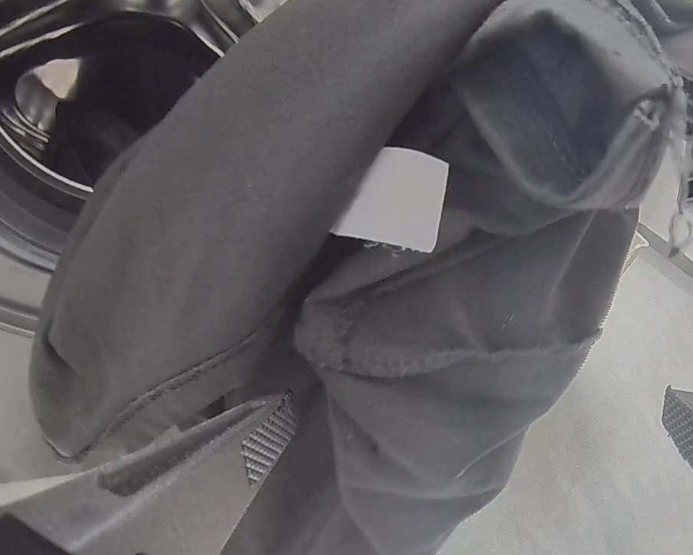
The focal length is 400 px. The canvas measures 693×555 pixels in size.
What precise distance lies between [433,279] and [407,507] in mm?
69

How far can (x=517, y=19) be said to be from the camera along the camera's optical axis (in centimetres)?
5.1

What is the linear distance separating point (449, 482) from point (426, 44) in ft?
0.35

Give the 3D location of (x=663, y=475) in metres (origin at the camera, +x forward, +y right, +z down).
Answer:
(0.629, 0.611, 0.455)

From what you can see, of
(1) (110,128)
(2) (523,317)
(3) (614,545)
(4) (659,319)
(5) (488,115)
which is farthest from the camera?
(4) (659,319)

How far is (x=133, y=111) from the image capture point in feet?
1.48

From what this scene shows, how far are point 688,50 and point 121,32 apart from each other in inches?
20.78

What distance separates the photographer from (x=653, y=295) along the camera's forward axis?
1.34 meters

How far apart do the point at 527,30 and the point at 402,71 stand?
0.080 ft

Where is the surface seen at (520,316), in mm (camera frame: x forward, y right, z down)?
(84, 38, 10)

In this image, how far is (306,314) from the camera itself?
0.321 ft

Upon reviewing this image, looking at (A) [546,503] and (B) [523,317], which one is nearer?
(B) [523,317]

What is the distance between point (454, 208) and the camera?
0.08 m

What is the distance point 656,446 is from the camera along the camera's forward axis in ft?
2.27

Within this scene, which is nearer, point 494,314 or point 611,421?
point 494,314

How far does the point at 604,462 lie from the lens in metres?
0.64

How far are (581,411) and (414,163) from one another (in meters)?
0.87

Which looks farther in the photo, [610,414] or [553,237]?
[610,414]

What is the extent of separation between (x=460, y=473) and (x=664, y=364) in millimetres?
1261

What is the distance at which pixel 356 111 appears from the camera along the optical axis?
7.1 centimetres

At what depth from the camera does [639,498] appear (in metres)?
0.58

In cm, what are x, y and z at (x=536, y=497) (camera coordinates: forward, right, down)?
(56.6, 27.8, 36.9)

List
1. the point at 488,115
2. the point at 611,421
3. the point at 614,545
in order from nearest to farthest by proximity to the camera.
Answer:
1. the point at 488,115
2. the point at 614,545
3. the point at 611,421
